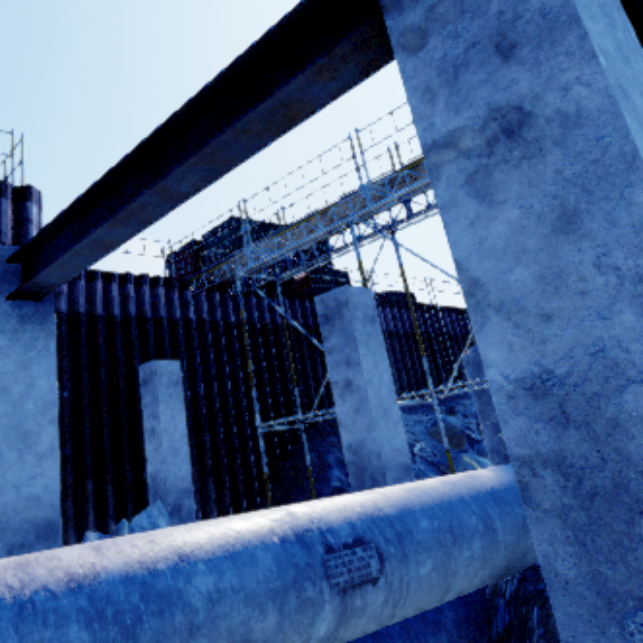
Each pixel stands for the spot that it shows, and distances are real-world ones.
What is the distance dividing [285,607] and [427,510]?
1.31 metres

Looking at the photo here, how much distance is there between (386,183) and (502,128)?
38.0 feet

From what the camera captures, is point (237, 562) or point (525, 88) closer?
point (525, 88)

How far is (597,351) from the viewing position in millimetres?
1894

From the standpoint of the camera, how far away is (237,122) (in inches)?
124

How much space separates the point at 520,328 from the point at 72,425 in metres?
14.3

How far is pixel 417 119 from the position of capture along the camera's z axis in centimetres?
227

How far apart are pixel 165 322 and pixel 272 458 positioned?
16.6 feet

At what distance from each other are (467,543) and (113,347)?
13.1m

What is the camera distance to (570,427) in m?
1.94

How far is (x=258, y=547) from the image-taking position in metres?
3.11

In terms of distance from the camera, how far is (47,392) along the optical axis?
5.42 meters

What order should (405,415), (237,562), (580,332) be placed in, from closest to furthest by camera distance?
(580,332)
(237,562)
(405,415)

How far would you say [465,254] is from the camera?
7.04ft

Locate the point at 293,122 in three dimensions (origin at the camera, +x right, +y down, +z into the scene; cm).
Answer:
(-16, -109, 327)

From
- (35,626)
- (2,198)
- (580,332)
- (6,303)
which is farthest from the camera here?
(2,198)

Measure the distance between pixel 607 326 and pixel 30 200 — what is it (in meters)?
10.9

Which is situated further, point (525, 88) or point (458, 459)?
point (458, 459)

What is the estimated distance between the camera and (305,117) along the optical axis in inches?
127

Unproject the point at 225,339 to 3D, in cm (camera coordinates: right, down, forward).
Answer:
(-296, 47, 1872)

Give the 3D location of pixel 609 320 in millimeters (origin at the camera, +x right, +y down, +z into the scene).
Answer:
(756, -25, 1873)

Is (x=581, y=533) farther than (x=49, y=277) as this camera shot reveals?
No

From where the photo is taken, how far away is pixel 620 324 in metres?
1.85
